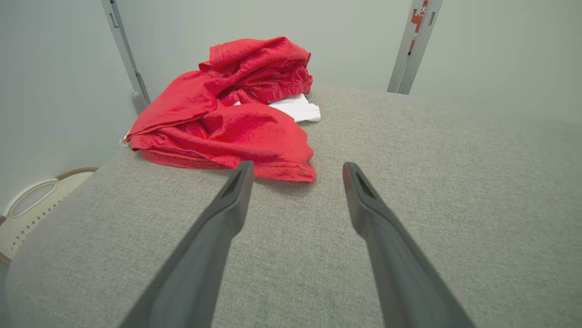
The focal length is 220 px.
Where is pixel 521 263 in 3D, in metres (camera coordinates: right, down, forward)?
(0.194, 0.089, 0.175)

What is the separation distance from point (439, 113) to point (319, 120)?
21.6cm

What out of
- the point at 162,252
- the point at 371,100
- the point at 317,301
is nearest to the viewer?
the point at 317,301

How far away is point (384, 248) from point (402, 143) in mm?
254

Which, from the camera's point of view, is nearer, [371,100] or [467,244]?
[467,244]

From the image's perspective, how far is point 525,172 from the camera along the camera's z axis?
9.95 inches

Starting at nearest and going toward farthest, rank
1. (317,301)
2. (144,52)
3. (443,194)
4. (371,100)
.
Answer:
(317,301), (443,194), (371,100), (144,52)

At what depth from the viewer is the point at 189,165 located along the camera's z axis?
25.1 centimetres

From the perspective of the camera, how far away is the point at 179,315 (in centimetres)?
5.2

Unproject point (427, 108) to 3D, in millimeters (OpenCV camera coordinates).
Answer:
(239, -85, 385)

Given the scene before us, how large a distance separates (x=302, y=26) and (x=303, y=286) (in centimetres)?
74.1

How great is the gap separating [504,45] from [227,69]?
2.666 ft

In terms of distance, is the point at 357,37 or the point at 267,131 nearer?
the point at 267,131

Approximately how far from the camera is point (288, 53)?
0.966ft

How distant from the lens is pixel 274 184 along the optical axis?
0.765 feet

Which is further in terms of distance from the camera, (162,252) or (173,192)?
(173,192)

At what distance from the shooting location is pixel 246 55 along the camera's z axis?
0.960 ft

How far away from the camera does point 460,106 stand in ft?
1.327

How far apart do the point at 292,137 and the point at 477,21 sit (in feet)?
2.442

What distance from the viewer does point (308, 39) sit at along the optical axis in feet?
2.367

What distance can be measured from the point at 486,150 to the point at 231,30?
0.771m

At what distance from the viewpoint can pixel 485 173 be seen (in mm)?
249

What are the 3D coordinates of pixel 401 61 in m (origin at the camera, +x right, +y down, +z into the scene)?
(0.356, -0.309, 0.707)
